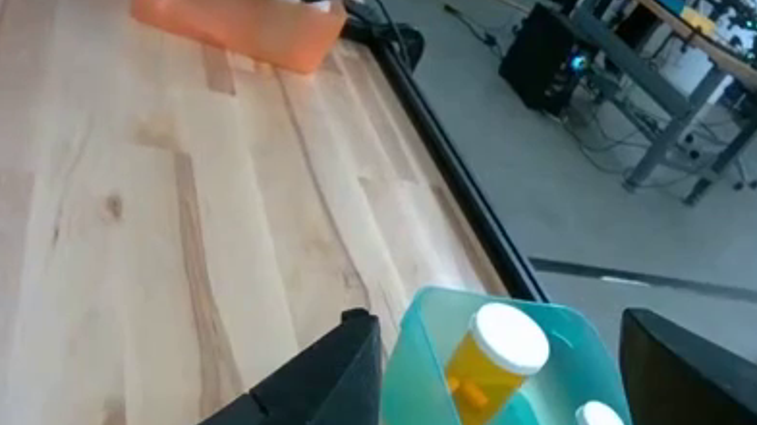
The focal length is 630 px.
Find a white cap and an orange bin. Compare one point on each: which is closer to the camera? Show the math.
White cap: at (508, 337), depth: about 33.9 cm
Orange bin: at (196, 0), depth: about 53.4 cm
Depths: 33.9 < 53.4
Answer: white cap
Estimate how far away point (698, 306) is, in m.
2.65
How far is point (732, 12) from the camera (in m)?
3.50
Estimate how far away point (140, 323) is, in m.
0.31
